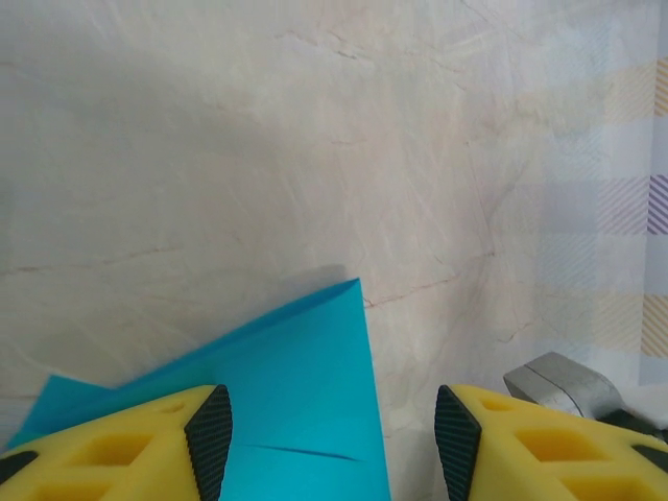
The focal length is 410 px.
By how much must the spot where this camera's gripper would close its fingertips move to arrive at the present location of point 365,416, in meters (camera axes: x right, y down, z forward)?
(0.012, 0.021, 0.045)

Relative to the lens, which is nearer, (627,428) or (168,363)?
(168,363)

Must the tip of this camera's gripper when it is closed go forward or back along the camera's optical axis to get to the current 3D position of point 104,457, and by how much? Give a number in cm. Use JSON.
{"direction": "back", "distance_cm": 2.3}

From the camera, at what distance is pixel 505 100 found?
8.28 inches

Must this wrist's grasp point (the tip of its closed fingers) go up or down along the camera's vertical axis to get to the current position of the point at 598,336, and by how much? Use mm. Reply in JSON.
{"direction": "down", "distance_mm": 42}

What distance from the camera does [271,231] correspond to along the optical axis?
109 mm

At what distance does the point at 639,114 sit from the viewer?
0.480m

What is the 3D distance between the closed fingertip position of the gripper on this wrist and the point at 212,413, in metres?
0.026

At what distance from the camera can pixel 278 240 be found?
0.110m

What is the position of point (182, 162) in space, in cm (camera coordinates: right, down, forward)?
(-3.2, -2.0, 9.1)

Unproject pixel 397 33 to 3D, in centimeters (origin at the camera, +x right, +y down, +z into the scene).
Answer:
(2.4, -7.7, 14.4)

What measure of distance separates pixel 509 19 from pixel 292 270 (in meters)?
0.191

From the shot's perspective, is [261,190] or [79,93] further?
[261,190]

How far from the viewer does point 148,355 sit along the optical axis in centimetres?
8.7

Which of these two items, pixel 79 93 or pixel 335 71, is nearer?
pixel 79 93

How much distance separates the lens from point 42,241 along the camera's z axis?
7.3 cm

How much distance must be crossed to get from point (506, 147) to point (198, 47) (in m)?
0.173

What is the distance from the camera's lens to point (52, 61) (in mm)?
73

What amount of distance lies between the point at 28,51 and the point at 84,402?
65mm

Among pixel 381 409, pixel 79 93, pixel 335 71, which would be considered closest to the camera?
pixel 79 93

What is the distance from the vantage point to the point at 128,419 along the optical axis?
0.073 meters

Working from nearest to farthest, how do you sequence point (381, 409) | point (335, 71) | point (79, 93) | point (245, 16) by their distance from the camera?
point (79, 93) < point (245, 16) < point (335, 71) < point (381, 409)

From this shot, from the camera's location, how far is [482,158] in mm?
194

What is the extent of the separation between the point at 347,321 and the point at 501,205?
125 mm

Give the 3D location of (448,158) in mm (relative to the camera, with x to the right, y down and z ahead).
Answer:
(50, -39, 172)

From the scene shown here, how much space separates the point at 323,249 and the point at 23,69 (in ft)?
0.260
